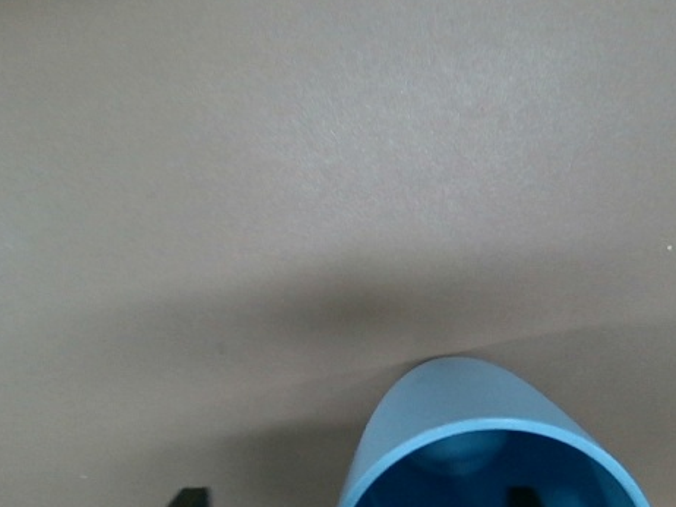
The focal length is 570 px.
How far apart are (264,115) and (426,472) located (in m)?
0.15

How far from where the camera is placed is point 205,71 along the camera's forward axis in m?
0.22

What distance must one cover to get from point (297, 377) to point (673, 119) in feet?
0.58

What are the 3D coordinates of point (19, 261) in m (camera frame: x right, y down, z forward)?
(-0.124, 0.004, 0.235)

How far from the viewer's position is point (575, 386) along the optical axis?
8.64 inches

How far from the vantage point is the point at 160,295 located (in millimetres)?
231

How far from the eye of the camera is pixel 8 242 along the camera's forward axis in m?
0.23

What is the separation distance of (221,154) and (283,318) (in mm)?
67

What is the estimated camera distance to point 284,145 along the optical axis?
0.22 metres

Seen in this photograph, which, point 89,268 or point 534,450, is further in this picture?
point 89,268

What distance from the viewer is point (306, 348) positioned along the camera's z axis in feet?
0.75

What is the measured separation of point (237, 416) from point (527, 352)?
0.12m

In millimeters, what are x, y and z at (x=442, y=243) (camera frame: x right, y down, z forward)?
(41, -4, 219)

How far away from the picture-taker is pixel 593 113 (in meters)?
0.21

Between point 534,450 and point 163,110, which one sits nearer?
point 534,450

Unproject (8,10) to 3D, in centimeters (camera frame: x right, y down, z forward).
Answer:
(-11.9, -8.8, 22.5)

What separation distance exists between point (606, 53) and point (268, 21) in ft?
0.41

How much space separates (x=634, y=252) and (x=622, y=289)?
0.049 ft

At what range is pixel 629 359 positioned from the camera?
0.709 feet

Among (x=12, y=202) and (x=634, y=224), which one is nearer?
(x=634, y=224)

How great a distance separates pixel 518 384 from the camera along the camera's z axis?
0.566ft
